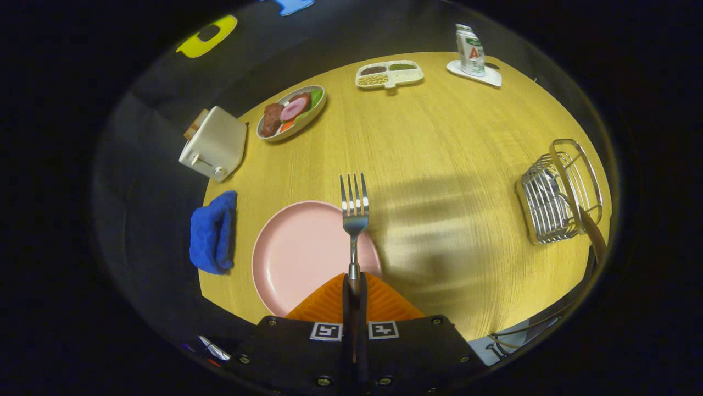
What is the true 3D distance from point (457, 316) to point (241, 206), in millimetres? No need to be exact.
420 mm
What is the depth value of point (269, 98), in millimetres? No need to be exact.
513 mm
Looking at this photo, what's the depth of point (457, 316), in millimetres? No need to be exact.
135 mm
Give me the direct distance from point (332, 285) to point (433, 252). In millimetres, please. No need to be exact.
116 mm
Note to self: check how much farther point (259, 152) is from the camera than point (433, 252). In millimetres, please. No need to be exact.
192 mm
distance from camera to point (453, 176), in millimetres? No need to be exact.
199 mm
